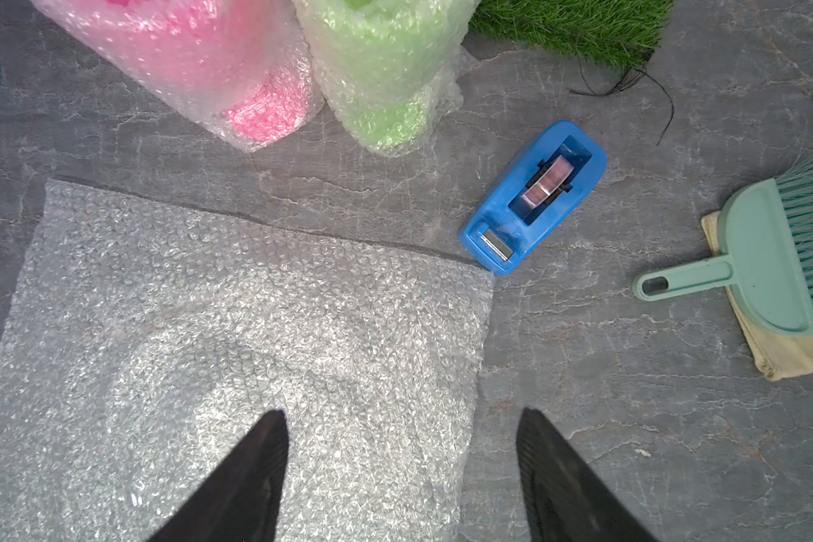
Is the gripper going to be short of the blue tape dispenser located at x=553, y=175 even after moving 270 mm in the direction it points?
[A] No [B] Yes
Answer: [A]
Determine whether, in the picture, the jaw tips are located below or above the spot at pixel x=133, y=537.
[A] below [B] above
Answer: [B]
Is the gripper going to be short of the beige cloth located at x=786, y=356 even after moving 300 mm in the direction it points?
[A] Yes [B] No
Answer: [B]
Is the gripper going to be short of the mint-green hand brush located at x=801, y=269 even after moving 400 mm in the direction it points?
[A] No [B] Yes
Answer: [A]
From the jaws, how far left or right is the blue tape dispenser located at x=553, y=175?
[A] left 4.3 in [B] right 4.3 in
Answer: [B]
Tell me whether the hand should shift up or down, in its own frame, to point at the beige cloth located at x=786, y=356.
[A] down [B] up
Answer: [A]
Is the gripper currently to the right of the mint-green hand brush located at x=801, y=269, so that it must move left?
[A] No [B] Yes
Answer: [A]
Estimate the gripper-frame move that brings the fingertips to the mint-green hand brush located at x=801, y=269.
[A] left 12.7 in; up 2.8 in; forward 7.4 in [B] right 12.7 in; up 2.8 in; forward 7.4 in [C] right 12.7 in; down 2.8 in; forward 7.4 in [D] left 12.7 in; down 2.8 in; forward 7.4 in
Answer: [C]
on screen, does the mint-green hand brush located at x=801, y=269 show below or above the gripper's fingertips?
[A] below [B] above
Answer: [B]
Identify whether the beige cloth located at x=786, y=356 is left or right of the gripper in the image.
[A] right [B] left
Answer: [A]
